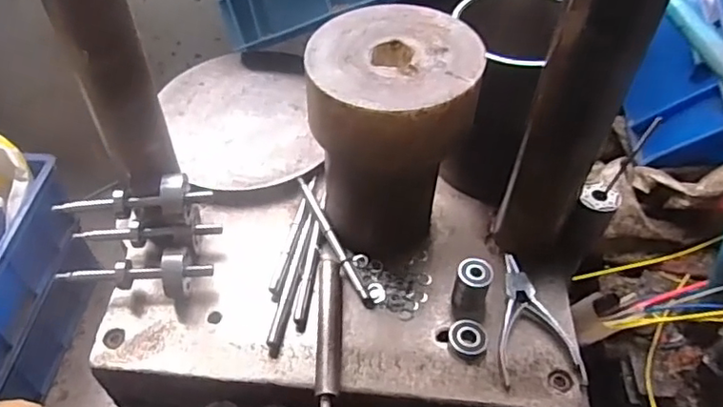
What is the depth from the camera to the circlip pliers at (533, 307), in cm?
54.9
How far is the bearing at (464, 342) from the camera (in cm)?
54.3
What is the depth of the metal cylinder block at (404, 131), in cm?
56.6
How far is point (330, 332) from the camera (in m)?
0.553
